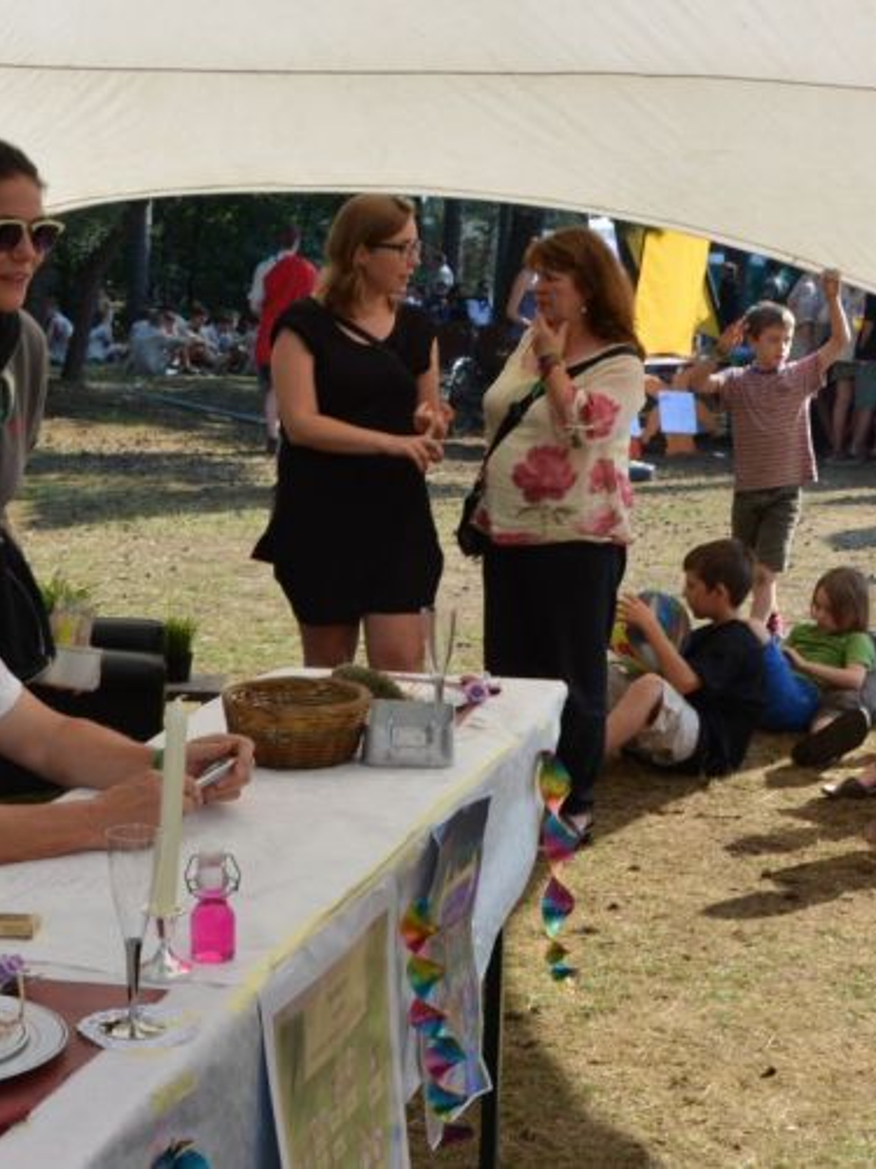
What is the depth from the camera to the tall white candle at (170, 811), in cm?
209.6
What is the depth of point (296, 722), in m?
3.264
